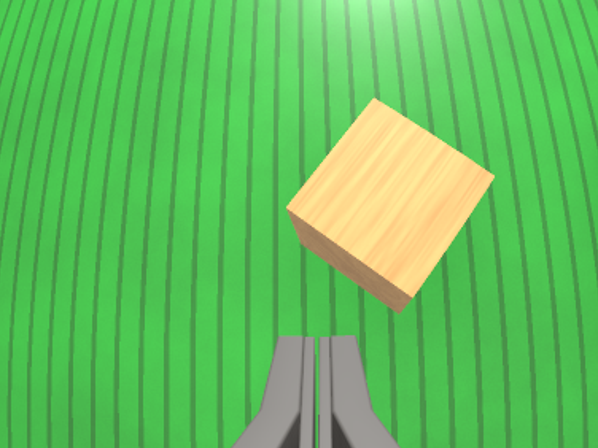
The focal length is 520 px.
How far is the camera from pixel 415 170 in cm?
15.4

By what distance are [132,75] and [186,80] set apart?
28 millimetres

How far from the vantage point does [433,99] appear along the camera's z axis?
0.209 meters

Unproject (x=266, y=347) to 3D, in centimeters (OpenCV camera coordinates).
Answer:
(-1.2, 4.5, 18.9)

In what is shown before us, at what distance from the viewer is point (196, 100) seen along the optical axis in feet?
0.721

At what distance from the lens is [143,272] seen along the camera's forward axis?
201 mm

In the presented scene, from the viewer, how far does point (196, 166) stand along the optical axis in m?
0.211

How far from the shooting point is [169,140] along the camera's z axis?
0.708ft

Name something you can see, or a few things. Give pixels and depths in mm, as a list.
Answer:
- cube (387, 204): 152 mm

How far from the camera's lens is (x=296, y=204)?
154mm

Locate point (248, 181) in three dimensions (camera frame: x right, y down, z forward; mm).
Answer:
(-20, -17, 207)

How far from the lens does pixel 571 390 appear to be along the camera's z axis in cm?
17.2
